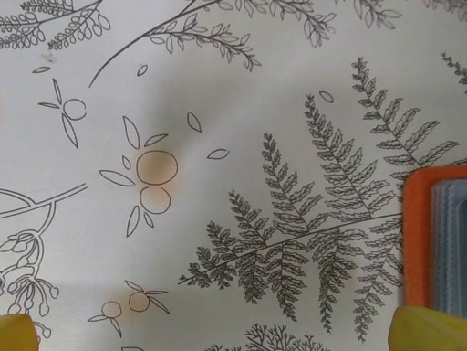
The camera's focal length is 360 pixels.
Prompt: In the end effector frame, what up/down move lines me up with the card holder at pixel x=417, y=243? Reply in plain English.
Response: It's 0.7 centimetres up.

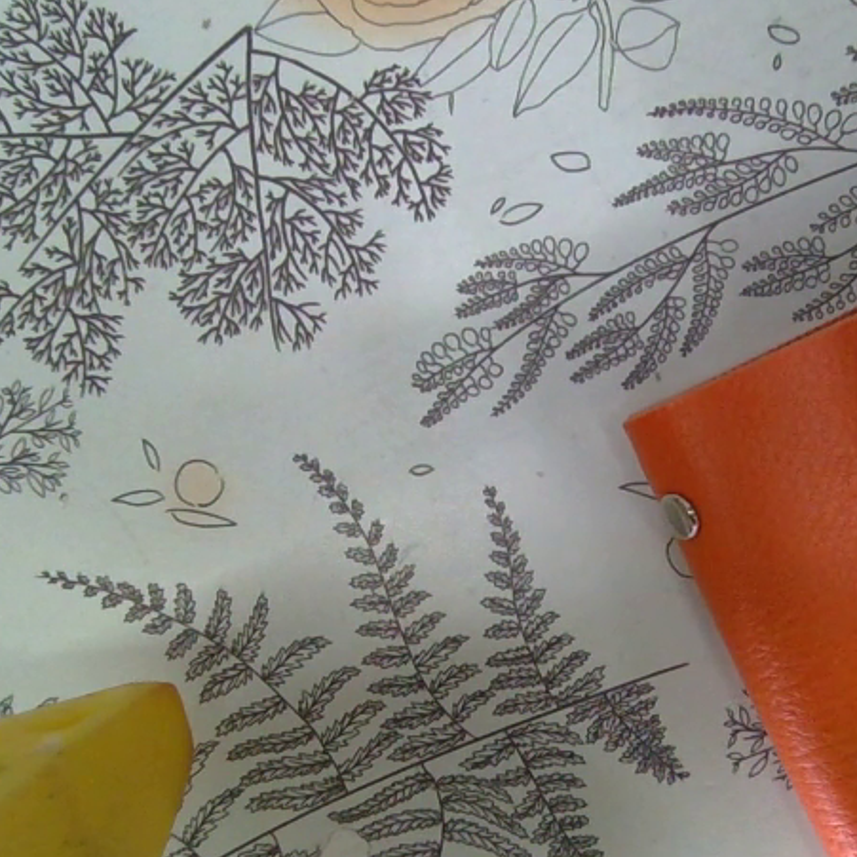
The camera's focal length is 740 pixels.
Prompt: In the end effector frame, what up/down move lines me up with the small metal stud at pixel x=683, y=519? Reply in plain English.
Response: It's 2.1 centimetres up.

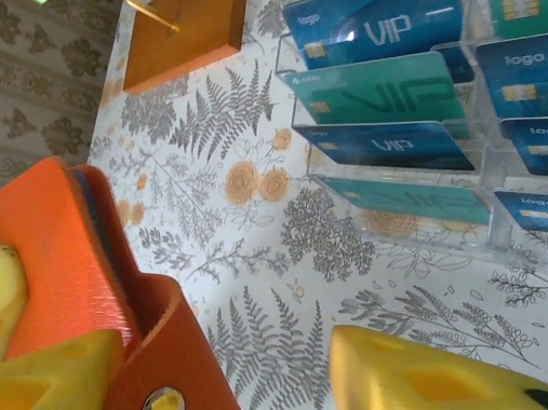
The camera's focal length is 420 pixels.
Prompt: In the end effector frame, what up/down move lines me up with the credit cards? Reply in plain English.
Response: It's 2.7 centimetres up.

